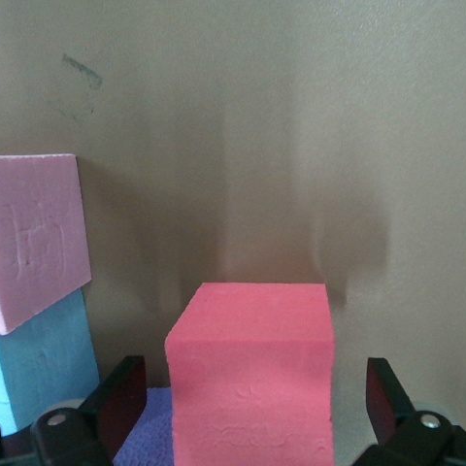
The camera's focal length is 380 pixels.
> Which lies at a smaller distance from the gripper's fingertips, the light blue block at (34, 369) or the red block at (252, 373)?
the red block
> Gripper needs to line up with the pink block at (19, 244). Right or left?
left
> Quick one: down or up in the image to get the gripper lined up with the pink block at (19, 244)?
up
